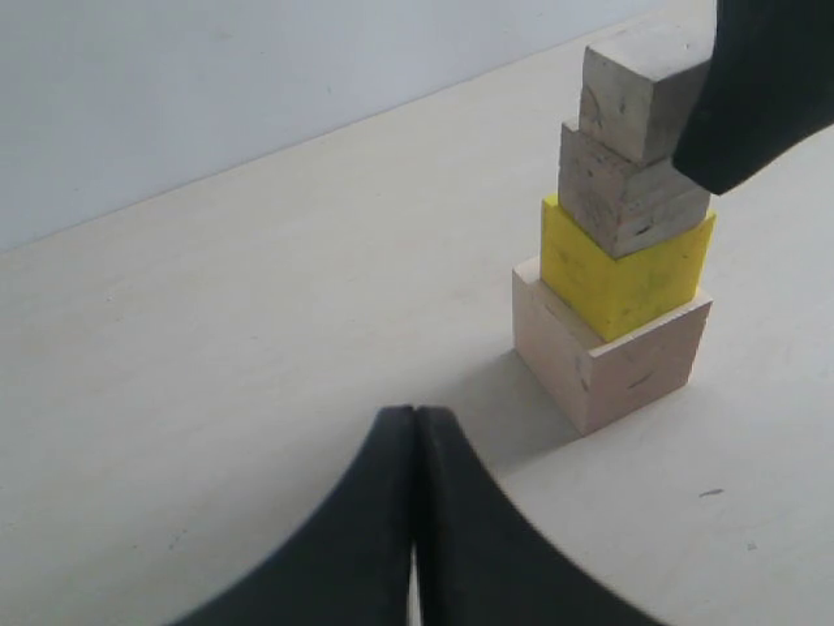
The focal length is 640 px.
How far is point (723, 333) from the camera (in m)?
0.433
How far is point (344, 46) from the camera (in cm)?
61.4
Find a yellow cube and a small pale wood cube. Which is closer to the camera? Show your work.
Yellow cube: at (618, 294), depth: about 31.3 cm
Small pale wood cube: at (597, 381), depth: about 35.3 cm
Depths: 31.3 < 35.3
Answer: yellow cube
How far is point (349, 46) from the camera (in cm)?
61.6
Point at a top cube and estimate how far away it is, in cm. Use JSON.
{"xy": [644, 74], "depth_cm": 24.0}
